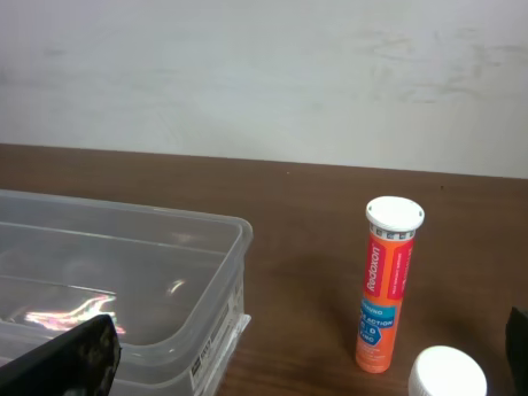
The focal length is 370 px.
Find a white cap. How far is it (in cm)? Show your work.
Location: (447, 382)
Opposite edges: (410, 375), (483, 375)
Apparent span = 483 - 410 = 73 px
Real span: about 2.9 cm
Distance = focal length * real span / apparent span = 370 * 2.9 / 73 = 14.7 cm
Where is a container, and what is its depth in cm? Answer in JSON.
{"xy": [396, 215], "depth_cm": 22.0}
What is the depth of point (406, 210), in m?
0.223
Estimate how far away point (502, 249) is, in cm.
41.7
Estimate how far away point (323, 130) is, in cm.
59.0
